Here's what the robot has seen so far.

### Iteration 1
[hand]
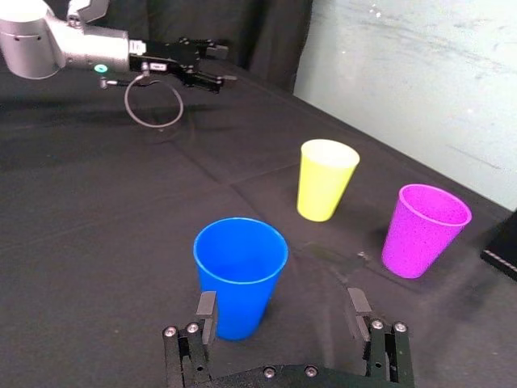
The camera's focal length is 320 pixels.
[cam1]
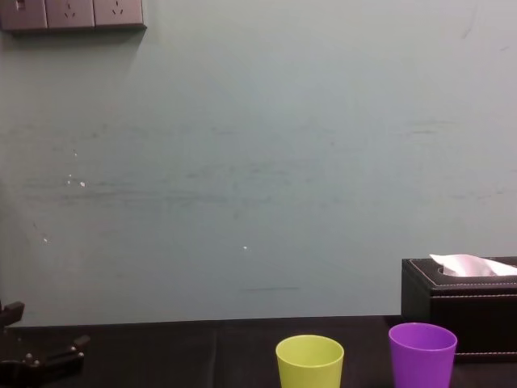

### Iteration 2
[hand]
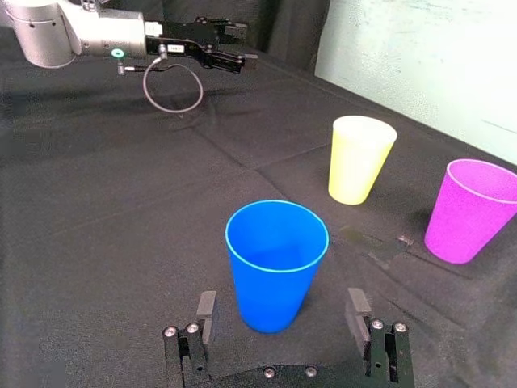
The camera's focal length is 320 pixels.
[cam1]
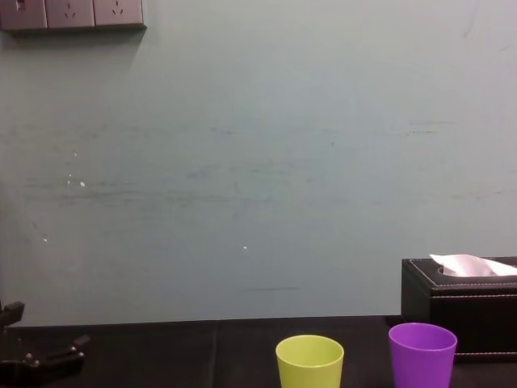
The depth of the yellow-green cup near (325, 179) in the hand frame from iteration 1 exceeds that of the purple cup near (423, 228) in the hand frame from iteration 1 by 5.6 centimeters.
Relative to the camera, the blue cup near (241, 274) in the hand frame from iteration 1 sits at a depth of 27.3 centimeters.
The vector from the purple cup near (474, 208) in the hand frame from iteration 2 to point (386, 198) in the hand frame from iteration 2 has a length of 12.0 centimeters.
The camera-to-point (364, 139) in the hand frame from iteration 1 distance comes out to 59.2 centimeters.
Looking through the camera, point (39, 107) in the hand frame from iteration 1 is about 53.7 centimeters away.
